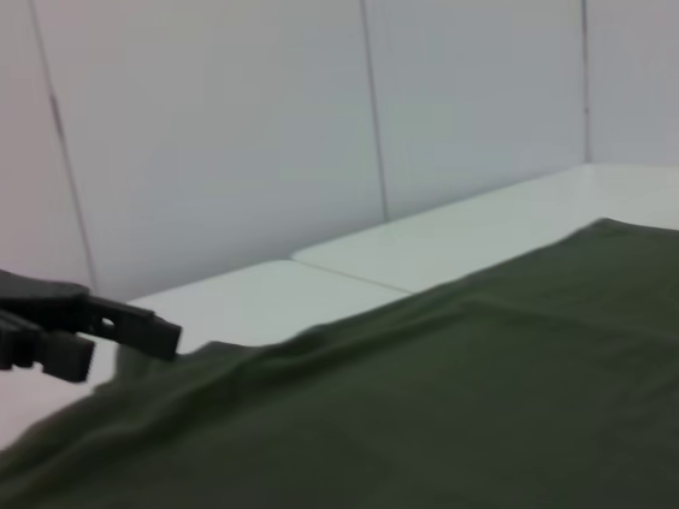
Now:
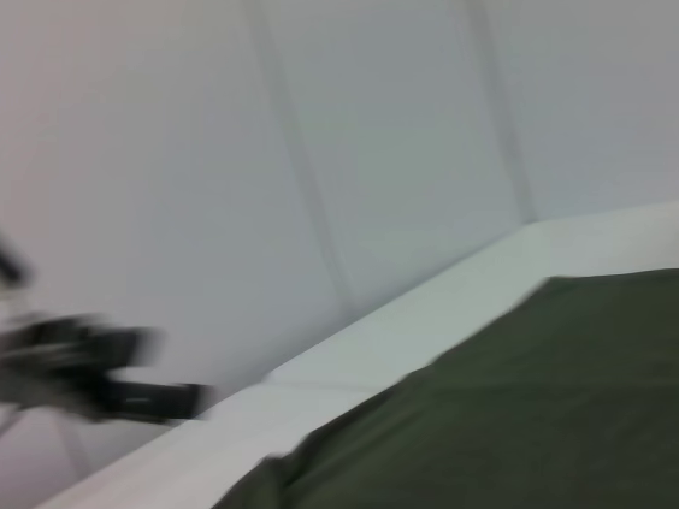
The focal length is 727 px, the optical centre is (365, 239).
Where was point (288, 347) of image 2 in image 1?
[318, 233]
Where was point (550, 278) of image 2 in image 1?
[603, 220]
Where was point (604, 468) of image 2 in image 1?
[634, 417]
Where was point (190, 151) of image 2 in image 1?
[259, 9]
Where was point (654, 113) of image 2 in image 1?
out of view
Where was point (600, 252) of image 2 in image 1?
[659, 204]
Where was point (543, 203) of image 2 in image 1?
[607, 145]
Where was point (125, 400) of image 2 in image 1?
moved
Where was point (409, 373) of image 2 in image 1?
[439, 283]
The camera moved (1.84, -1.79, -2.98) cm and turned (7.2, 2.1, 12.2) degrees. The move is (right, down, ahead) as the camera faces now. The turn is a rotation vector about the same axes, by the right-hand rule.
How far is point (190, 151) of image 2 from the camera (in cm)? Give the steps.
Match in image 1: (259, 9)
Lens distortion: small
Corrected for the turn = (259, 9) rotated by (-7.2, -2.1, -12.2) degrees = (199, 134)
Shift in y = 134 - 151 = -17 px
Pixels from centre = 134 - 239 = -105 px
Depth = (focal length × move down - pixels from centre × move ahead) / shift = (727 × (-1.79) - (-105) × (-2.98)) / (-17) = (-1301.33 - 312.9) / (-17) = -1614.23 / (-17) = 95.0 cm
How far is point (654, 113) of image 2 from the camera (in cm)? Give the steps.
Match in image 1: out of view, so can't triangulate
Depth by eye ≈ 107.1 cm
